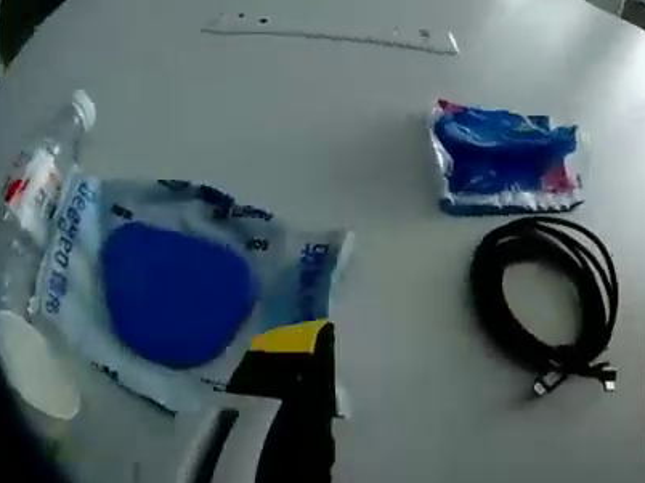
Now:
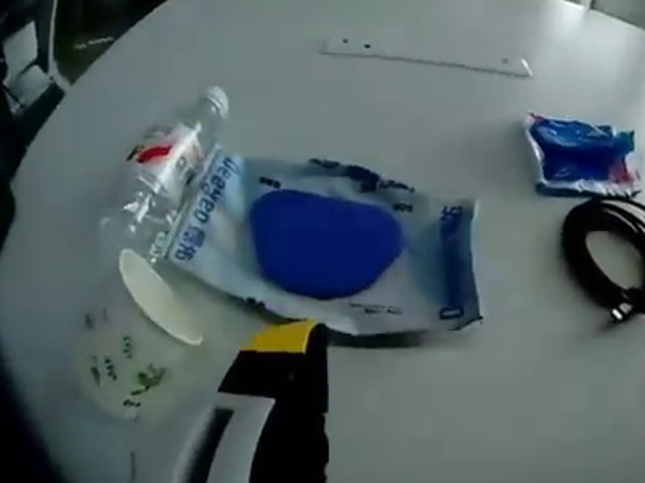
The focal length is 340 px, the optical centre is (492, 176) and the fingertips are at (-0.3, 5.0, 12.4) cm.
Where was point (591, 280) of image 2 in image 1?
[506, 334]
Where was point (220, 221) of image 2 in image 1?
[78, 265]
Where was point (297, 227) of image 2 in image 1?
[146, 273]
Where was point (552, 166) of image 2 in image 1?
[462, 174]
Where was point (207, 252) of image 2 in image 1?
[69, 305]
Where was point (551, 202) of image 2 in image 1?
[460, 225]
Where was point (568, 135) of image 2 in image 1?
[488, 131]
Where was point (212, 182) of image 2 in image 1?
[68, 216]
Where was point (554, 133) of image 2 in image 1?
[467, 131]
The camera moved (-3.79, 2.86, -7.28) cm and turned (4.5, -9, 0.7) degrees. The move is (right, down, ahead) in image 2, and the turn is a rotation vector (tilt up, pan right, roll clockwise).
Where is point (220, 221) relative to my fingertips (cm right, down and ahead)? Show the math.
In image 1: (78, 265)
Lens distortion: too large to triangulate
Depth ≈ 17.4 cm
Right of the camera ≈ -18.5 cm
Down from the camera ≈ 3.1 cm
From the fingertips = (right, down, depth) − fingertips = (-18.5, 3.1, 17.4) − (-0.3, 5.0, 12.4) = (-18.2, -1.9, 5.0) cm
Would the fingertips close on that exact spot? no
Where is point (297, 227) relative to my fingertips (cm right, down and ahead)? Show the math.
In image 1: (146, 273)
Lens distortion: too large to triangulate
Depth ≈ 19.6 cm
Right of the camera ≈ -12.9 cm
Down from the camera ≈ 3.4 cm
From the fingertips = (right, down, depth) − fingertips = (-12.9, 3.4, 19.6) − (-0.3, 5.0, 12.4) = (-12.6, -1.6, 7.2) cm
Would the fingertips close on that exact spot? no
